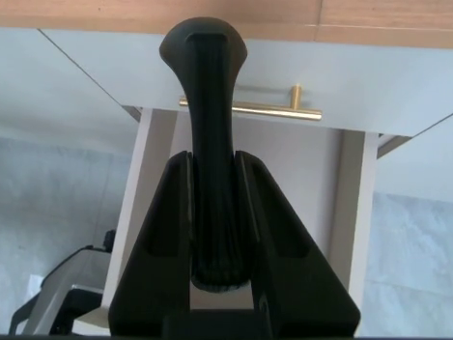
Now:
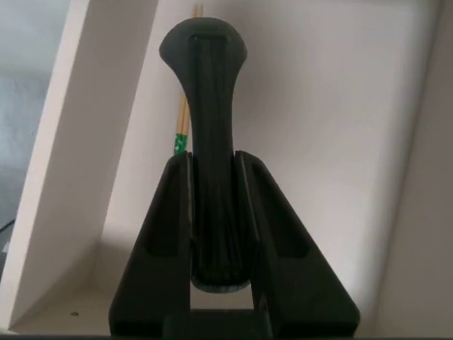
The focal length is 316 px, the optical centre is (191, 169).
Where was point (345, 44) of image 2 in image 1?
[298, 132]
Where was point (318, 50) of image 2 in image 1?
[282, 136]
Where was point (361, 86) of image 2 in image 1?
[309, 158]
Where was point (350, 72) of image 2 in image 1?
[302, 150]
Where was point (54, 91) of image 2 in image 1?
[134, 177]
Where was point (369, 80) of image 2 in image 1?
[314, 154]
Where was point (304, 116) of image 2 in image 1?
[276, 177]
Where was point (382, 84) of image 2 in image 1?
[321, 156]
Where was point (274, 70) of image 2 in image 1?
[256, 149]
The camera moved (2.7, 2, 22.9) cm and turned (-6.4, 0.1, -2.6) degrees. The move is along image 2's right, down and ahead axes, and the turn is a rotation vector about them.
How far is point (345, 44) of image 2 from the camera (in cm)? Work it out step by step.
Same point in image 1: (298, 132)
Lens distortion: small
Corrected for the turn = (298, 132) rotated by (6.4, -0.1, 2.6) degrees = (302, 101)
Parallax in y = 101 - 44 = 57 px
Pixels from centre = 101 - 169 = -68 px
Depth = (focal length · move down - pixels from centre · move ahead) / parallax = (316 · 2 - (-68) · 22.9) / 57 = (632 - (-1557.2)) / 57 = 2189.2 / 57 = 38.4 cm
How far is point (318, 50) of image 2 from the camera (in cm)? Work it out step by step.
Same point in image 1: (282, 136)
Lens distortion: small
Corrected for the turn = (282, 136) rotated by (6.4, -0.1, 2.6) degrees = (285, 104)
Parallax in y = 104 - 50 = 54 px
Pixels from centre = 104 - 169 = -65 px
Depth = (focal length · move down - pixels from centre · move ahead) / parallax = (316 · 2 - (-65) · 22.9) / 54 = (632 - (-1488.5)) / 54 = 2120.5 / 54 = 39.3 cm
